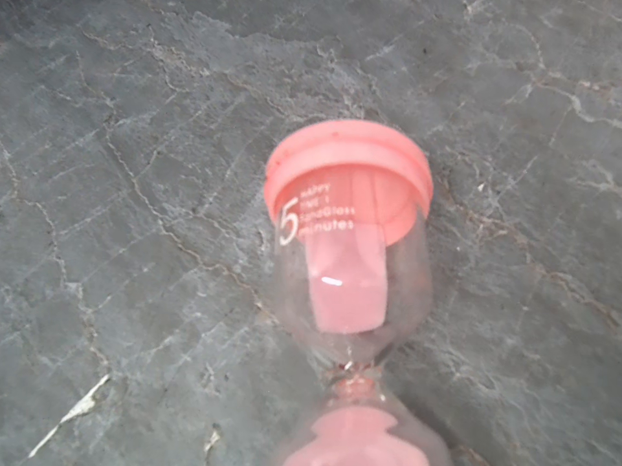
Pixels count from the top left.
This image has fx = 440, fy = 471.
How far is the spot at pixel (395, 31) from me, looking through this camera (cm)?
17.4 cm

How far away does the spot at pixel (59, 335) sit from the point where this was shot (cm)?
14.5 cm

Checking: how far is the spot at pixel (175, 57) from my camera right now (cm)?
19.6 cm

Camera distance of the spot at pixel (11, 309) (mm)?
155 mm

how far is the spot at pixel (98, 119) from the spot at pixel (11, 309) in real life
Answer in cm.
7.2 cm

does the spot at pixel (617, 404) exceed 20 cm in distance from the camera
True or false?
False

